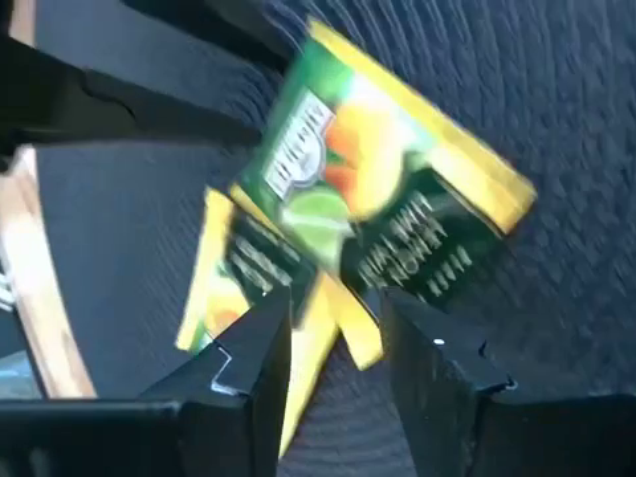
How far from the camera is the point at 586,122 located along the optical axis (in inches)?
3.40

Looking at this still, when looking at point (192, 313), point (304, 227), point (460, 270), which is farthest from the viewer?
point (192, 313)

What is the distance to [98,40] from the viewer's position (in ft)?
0.68

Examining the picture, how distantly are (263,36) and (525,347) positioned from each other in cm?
11.1

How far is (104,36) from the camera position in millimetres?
204

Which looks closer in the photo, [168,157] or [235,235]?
[235,235]

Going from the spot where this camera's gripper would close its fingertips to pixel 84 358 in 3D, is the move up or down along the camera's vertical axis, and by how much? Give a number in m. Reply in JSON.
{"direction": "down", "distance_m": 0.059}

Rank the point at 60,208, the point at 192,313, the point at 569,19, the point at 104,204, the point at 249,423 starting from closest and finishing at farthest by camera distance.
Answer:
the point at 249,423, the point at 569,19, the point at 192,313, the point at 104,204, the point at 60,208

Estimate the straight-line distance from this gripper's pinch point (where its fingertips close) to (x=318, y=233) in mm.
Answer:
29

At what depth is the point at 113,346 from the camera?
0.24m

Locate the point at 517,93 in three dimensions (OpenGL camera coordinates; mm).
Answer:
(43, 31, -94)

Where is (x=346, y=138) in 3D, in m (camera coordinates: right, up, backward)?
(0.008, 0.028, -0.120)

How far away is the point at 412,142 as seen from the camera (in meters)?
0.11

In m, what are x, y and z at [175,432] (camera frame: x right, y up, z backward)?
(-0.011, -0.015, -0.033)

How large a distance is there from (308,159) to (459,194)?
0.05 m

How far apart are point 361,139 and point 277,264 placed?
0.163 ft

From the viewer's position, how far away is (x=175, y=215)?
0.18 metres

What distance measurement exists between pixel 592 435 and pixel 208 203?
0.456ft

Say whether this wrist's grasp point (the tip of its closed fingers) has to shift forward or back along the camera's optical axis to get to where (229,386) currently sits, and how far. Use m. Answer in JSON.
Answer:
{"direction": "back", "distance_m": 0.050}

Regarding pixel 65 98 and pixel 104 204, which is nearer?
pixel 65 98

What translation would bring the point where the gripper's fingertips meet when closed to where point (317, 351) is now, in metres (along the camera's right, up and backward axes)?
(-0.007, -0.018, -0.029)

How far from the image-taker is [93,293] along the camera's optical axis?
0.25m

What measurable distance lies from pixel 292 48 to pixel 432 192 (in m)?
0.06

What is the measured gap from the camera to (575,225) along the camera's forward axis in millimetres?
90

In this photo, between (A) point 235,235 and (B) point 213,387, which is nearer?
(B) point 213,387

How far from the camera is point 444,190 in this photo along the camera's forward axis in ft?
0.35

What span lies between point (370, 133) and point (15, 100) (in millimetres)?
86
